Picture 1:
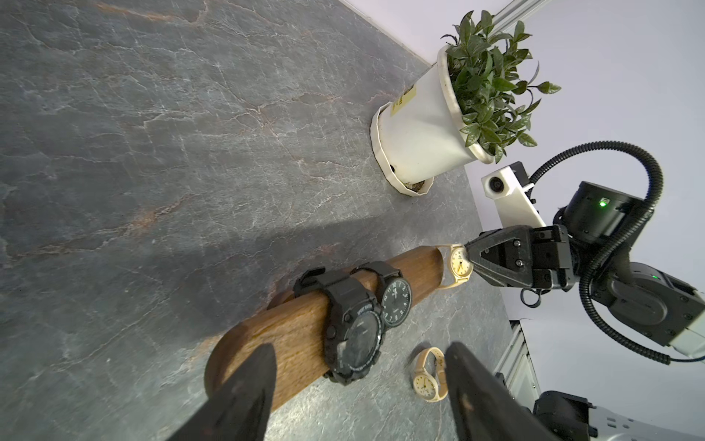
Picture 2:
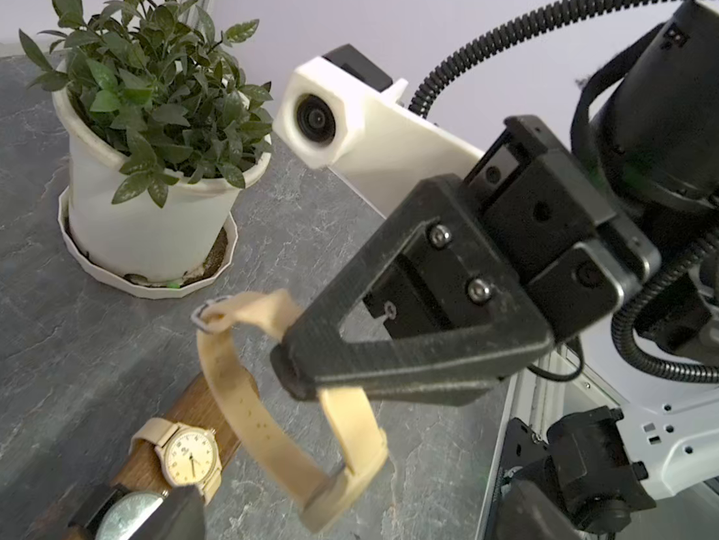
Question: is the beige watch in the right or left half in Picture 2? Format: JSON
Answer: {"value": "left"}

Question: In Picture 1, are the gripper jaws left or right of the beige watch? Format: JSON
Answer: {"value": "left"}

